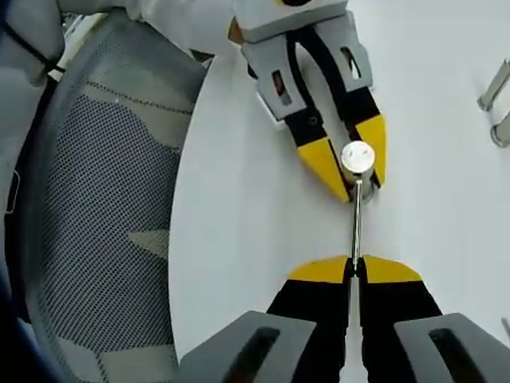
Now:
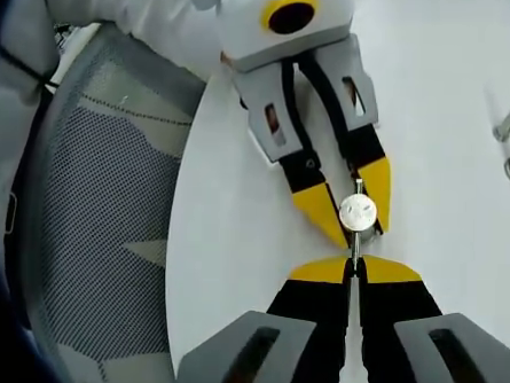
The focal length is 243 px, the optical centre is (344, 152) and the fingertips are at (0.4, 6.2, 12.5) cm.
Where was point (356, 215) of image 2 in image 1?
[356, 158]
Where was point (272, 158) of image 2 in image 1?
[278, 117]
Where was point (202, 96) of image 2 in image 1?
[203, 82]
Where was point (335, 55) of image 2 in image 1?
[333, 29]
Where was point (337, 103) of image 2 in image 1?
[336, 69]
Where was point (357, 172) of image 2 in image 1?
[354, 129]
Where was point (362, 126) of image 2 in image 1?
[359, 88]
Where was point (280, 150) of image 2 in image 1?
[286, 109]
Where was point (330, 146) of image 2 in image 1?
[329, 110]
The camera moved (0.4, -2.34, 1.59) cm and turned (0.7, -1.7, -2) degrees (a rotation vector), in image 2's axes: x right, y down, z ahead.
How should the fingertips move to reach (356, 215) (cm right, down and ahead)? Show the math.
Match in image 1: (356, 158)
Lens distortion: small
Without the rotation = (356, 158) rotated by (-0.7, 1.7, 2) degrees = (363, 162)
Parallax in y = 162 - 215 = -53 px
Pixels from centre = 162 - 152 = 10 px
Depth = (focal length * move down - pixels from centre * move ahead) / parallax = (243 * (-2.34) - 10 * 1.59) / (-53) = (-568.62 - 15.9) / (-53) = -584.52 / (-53) = 11.0 cm
Right of the camera = (x - centre x) * depth / focal length = (356 - 344) * 11.0 / 243 = 0.5 cm
Down from the camera = (y - centre y) * depth / focal length = (215 - 152) * 11.0 / 243 = 2.9 cm
From the fingertips = (right, down, depth) - fingertips = (0.5, 2.9, 11.0) - (0.4, 6.2, 12.5) = (0.1, -3.3, -1.5) cm
Is that point where the fingertips would close? no
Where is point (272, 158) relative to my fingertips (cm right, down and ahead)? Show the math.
Match in image 1: (278, 117)
Lens distortion: small
Without the rotation = (278, 117) rotated by (-0.7, 1.7, 2) degrees = (287, 118)
Parallax in y = 118 - 158 = -40 px
Pixels from centre = 118 - 152 = -34 px
Depth = (focal length * move down - pixels from centre * move ahead) / parallax = (243 * (-2.34) - (-34) * 1.59) / (-40) = (-568.62 - (-54.06)) / (-40) = -514.56 / (-40) = 12.9 cm
Right of the camera = (x - centre x) * depth / focal length = (272 - 344) * 12.9 / 243 = -3.8 cm
Down from the camera = (y - centre y) * depth / focal length = (158 - 152) * 12.9 / 243 = 0.3 cm
From the fingertips = (right, down, depth) - fingertips = (-3.8, 0.3, 12.9) - (0.4, 6.2, 12.5) = (-4.2, -5.9, 0.4) cm
Is that point where the fingertips would close? no
